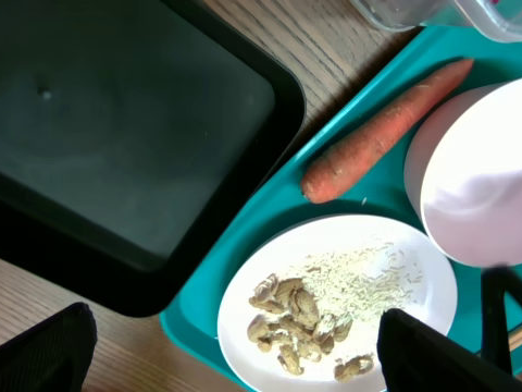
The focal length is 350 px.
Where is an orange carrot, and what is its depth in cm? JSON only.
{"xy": [347, 161], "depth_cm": 21.6}
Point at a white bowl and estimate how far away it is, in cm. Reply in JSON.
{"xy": [494, 169], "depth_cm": 25.1}
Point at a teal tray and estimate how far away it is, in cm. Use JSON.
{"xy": [276, 208], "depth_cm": 25.5}
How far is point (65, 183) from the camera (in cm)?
23.8
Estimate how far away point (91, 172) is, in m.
0.24
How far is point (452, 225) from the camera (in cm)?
25.6
